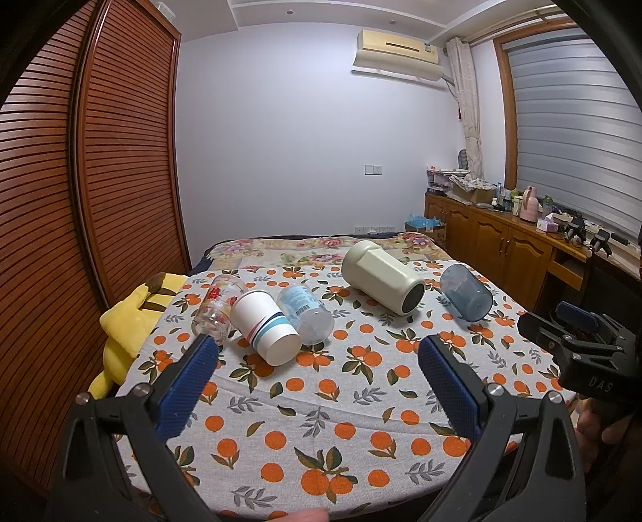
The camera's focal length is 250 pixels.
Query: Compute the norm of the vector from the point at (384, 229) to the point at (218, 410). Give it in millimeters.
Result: roughly 2426 millimeters
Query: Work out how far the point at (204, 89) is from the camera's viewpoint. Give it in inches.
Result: The depth is 65 inches.
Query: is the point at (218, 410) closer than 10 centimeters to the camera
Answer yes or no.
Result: no
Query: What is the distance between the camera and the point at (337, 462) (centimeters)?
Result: I'd estimate 17 centimeters.
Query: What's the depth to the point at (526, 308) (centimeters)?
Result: 113 centimeters or so.
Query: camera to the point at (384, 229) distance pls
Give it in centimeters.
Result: Looks like 245 centimeters.
